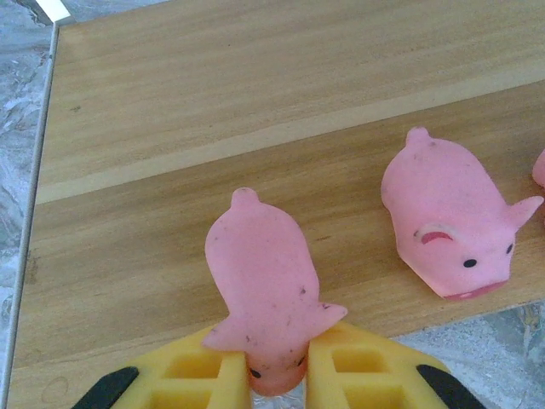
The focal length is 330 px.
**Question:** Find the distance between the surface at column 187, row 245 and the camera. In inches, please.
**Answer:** about 4.6 in

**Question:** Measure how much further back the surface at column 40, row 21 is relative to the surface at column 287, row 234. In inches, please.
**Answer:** about 15.4 in

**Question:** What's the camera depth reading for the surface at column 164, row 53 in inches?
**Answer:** about 6.6 in

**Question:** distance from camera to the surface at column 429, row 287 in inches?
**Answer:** about 4.0 in

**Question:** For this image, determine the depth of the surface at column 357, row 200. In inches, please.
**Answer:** about 4.7 in

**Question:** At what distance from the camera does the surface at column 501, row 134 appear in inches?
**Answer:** about 4.9 in

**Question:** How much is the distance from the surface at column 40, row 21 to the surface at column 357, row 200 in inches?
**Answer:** about 22.6 in

